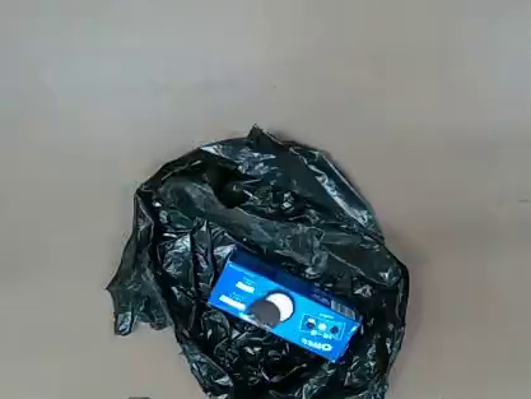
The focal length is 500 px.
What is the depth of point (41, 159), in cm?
58.7
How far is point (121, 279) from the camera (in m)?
0.616
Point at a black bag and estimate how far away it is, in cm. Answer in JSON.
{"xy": [266, 209], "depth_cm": 52.0}
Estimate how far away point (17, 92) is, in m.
0.564
